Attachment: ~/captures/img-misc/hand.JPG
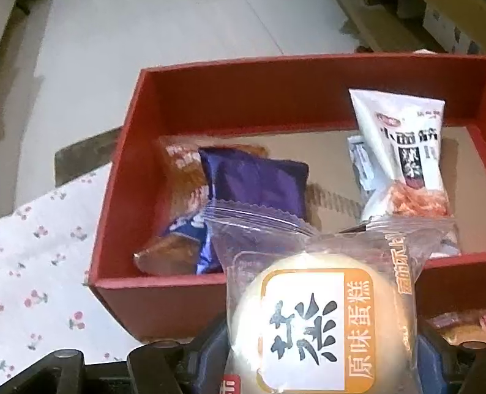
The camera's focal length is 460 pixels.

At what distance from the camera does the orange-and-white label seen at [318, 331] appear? Its depth is about 11.4 cm.
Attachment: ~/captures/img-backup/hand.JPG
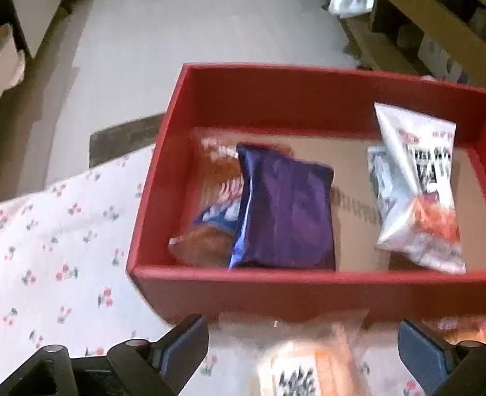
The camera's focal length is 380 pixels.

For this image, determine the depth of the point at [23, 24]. Somewhere near 76.8 cm.
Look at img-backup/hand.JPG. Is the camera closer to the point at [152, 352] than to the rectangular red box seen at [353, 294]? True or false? true
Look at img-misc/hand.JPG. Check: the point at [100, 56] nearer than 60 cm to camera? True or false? false
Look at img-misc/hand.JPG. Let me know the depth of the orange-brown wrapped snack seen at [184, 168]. Roughly 32.1 cm from the viewpoint.
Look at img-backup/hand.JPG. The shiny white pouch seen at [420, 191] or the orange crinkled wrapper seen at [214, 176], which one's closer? The shiny white pouch is closer to the camera.
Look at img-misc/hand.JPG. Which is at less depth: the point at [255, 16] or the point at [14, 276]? the point at [14, 276]
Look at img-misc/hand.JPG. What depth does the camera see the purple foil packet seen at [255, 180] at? It's 28.4 cm away.
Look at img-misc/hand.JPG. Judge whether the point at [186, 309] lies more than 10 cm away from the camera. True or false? true
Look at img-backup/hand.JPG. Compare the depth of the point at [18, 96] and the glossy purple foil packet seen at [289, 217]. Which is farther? It's the point at [18, 96].
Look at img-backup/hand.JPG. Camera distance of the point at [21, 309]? 24.1 cm from the camera.
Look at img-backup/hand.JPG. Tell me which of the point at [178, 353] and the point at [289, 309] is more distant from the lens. The point at [289, 309], I'd say.
